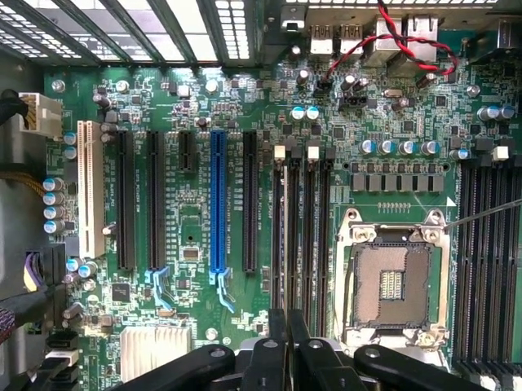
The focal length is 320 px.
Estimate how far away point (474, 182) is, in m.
0.21
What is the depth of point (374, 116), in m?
0.21
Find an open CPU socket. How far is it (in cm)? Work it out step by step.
Pixel: (392, 280)
Opposite edges: (391, 328), (393, 242)
Size in the image = √((393 − 391)² + (328 − 242)²) = 86 px
Physical size ≈ 5.9 cm
Distance from the camera = focal length × physical size / size in the image = 320 × 5.9 / 86 = 22.0 cm
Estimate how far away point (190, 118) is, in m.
0.21
